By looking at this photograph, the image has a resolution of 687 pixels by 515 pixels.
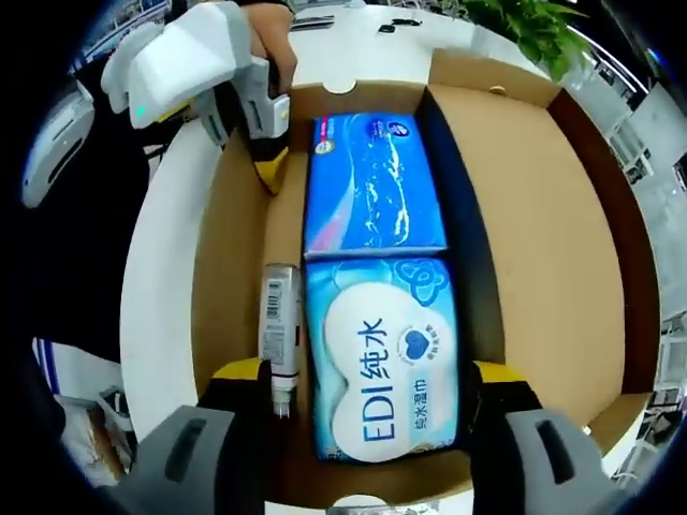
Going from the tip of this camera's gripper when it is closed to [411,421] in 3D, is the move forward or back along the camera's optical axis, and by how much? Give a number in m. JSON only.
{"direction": "back", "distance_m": 0.025}

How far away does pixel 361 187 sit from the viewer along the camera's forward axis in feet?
0.484

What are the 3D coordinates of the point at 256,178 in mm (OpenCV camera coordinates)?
(-90, -73, 176)

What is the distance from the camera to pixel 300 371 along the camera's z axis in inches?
6.11

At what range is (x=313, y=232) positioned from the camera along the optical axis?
140mm

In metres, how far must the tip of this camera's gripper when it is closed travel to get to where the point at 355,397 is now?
0.030

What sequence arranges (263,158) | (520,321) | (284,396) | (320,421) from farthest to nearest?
(263,158), (284,396), (320,421), (520,321)

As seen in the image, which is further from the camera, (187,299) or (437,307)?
(187,299)

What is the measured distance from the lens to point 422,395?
108 mm

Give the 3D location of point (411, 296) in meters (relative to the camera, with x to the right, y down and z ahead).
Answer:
(0.030, 0.020, 0.125)

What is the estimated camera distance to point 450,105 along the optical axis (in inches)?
5.35

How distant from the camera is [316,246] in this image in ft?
0.452

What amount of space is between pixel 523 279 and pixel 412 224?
77 mm

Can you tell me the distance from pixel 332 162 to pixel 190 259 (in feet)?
0.590

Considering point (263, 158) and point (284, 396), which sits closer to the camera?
point (284, 396)

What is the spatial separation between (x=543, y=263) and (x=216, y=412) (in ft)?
0.551

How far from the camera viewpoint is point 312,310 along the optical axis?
0.130 m

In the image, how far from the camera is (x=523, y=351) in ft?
0.283

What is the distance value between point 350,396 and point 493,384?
73 mm

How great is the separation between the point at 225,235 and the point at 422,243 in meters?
0.128

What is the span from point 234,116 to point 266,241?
0.117m

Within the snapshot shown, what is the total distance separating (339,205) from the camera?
14.4cm

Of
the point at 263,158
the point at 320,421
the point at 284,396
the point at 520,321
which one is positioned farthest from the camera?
the point at 263,158

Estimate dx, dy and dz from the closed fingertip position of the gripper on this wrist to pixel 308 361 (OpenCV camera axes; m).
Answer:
(-0.050, 0.022, 0.033)

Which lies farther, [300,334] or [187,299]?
[187,299]

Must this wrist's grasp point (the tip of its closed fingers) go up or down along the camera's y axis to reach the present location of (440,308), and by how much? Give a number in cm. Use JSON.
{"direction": "up", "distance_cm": 2.7}

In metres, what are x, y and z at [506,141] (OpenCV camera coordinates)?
(0.109, -0.089, 0.124)
